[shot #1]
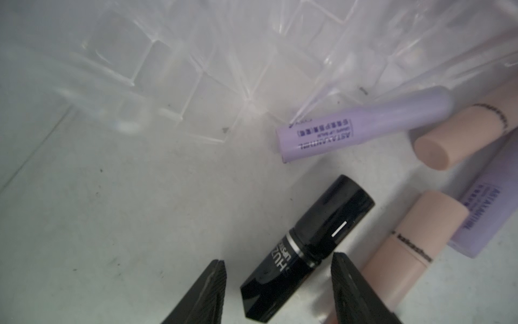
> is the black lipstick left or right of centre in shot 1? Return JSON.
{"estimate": "right"}
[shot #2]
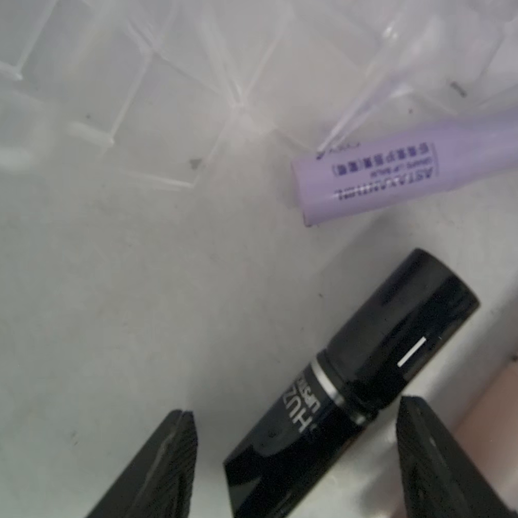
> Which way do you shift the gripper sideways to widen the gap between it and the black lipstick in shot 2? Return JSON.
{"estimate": "left"}
